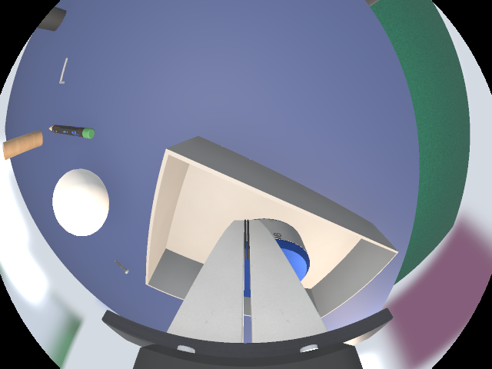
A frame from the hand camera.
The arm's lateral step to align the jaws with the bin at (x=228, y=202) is 0.015 m to the left.
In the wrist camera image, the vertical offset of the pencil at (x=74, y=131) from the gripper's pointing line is 0.088 m up.
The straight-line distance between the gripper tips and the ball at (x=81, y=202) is 0.141 m.
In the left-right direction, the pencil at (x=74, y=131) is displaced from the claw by 0.183 m to the left.
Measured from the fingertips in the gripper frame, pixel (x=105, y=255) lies 0.230 m to the left, 0.102 m down and 0.031 m forward.
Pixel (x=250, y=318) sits 0.257 m from the gripper's fingertips.
